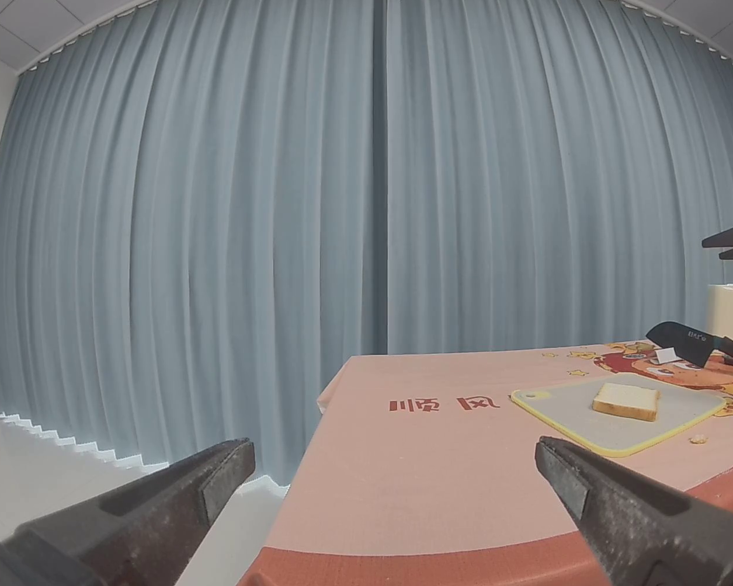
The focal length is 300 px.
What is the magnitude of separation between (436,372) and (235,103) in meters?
1.418

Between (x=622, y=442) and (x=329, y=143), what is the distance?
4.275ft

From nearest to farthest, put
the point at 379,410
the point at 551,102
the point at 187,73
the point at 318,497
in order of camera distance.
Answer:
the point at 318,497, the point at 379,410, the point at 551,102, the point at 187,73

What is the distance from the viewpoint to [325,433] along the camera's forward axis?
1.010 feet

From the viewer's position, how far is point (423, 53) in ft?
3.835

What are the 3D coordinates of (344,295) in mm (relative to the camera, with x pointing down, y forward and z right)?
(8, 1189, -87)

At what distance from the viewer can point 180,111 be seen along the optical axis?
124.0cm

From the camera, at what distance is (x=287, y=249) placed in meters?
1.217

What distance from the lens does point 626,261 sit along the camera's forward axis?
114.2cm

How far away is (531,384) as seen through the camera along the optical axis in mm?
426

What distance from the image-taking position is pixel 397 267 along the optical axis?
45.50 inches

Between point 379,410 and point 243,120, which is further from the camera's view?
point 243,120

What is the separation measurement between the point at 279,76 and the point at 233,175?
0.521 meters

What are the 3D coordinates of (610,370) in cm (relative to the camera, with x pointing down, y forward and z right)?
(14.0, 43.6, 43.4)

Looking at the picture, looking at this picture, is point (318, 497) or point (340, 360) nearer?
point (318, 497)

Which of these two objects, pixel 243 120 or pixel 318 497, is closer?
pixel 318 497

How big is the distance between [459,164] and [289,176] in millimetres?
716

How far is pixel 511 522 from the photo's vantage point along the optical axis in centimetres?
15.2

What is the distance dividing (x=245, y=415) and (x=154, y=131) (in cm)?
145.4

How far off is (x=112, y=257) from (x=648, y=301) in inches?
104.55

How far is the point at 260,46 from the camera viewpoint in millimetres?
1219

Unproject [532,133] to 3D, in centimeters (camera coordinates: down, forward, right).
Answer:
(-72.4, 115.6, 73.6)

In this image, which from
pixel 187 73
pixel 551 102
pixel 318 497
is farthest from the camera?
pixel 187 73
